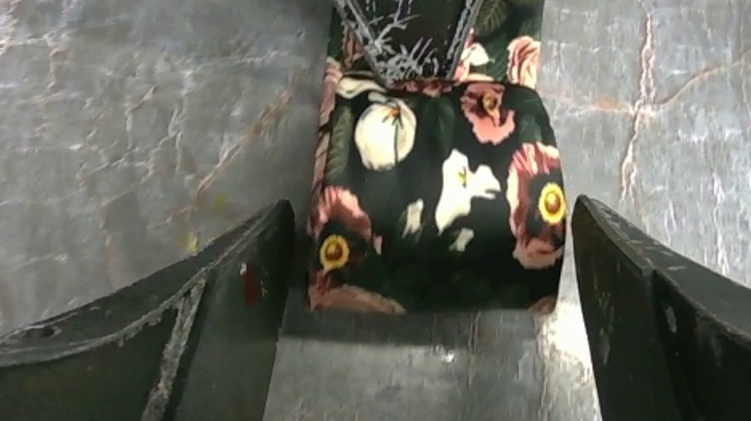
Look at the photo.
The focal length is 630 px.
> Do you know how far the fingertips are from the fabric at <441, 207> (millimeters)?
30mm
